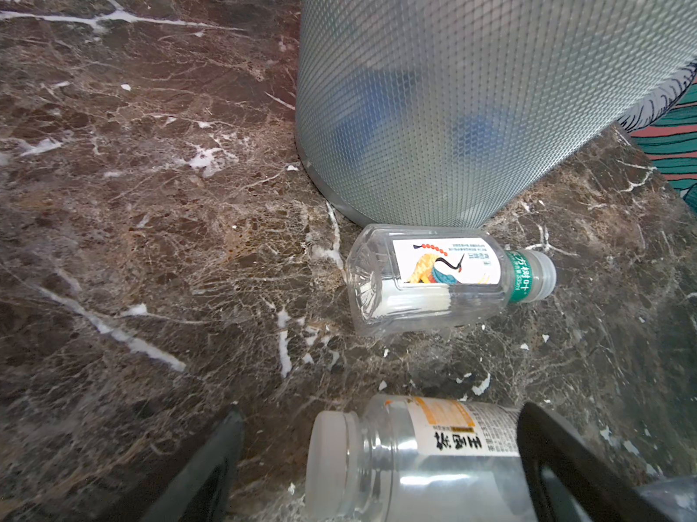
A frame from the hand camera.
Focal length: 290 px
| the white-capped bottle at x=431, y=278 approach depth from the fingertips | 8 centimeters |
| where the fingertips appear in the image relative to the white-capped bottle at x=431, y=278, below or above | below |
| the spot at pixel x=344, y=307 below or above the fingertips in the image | above |
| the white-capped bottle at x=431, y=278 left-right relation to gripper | right |
